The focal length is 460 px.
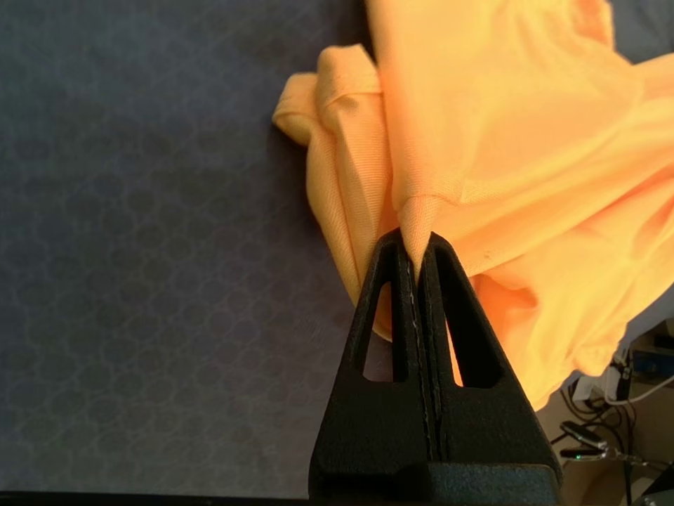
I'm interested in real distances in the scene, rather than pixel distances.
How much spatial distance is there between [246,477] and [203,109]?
10.8 centimetres

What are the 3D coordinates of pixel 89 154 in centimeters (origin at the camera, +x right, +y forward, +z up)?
(-5.8, 11.2, 2.3)

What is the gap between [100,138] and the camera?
0.113m

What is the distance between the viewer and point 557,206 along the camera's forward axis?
18.8 cm

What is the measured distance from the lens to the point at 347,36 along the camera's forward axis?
15.6cm

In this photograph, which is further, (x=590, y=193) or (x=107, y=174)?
(x=590, y=193)

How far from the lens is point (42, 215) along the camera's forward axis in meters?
0.107

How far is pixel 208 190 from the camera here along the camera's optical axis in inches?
5.03

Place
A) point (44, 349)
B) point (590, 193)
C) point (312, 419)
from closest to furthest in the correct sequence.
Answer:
point (44, 349) → point (312, 419) → point (590, 193)

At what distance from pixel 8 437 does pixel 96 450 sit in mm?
19

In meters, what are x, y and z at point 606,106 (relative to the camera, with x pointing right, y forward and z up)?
(0.124, 0.202, 0.067)

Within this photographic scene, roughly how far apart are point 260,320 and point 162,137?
5.7 centimetres

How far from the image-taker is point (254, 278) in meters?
0.136

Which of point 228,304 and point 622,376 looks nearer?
point 228,304

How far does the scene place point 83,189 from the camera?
11.1 centimetres

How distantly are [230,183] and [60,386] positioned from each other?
65mm

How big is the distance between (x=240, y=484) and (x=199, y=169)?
0.094 metres

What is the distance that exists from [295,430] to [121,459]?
50mm

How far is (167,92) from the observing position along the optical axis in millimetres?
122

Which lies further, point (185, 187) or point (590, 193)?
point (590, 193)

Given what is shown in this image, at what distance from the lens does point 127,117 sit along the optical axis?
0.116m

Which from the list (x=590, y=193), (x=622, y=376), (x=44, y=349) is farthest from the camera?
(x=622, y=376)

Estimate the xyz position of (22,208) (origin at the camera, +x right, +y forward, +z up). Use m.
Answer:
(-0.068, 0.105, 0.010)
